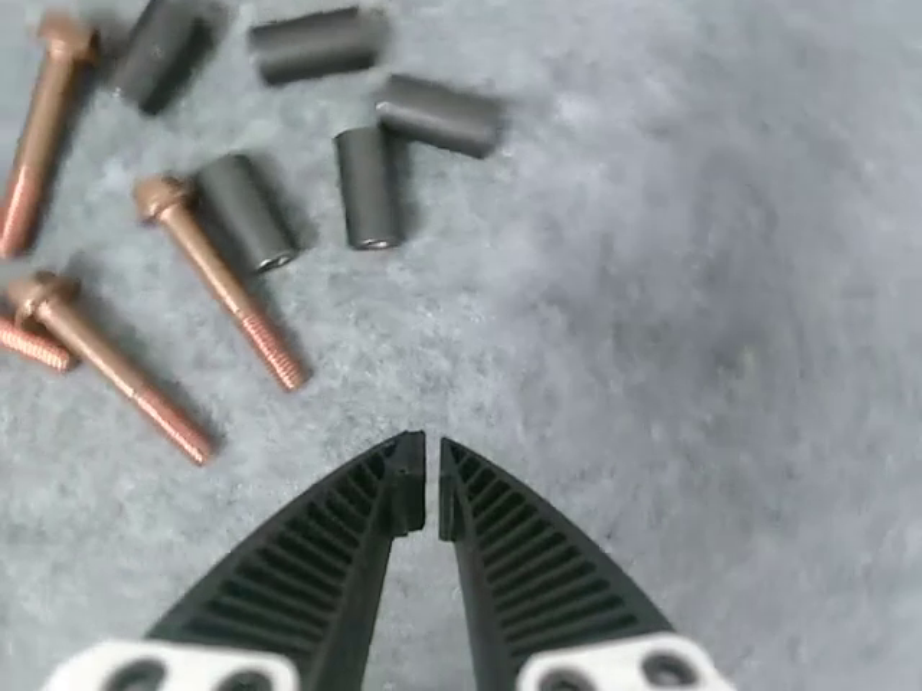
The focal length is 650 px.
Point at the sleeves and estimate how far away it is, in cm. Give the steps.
Pixel: (370, 187)
Edge pixels: (359, 129), (376, 248)
Size in the image = √((376 - 359)² + (248 - 129)²) = 120 px
Physical size ≈ 3.6 cm
Depth = focal length × physical size / size in the image = 650 × 3.6 / 120 = 19.5 cm
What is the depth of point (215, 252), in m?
0.197
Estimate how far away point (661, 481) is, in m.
0.223
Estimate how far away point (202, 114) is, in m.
0.205
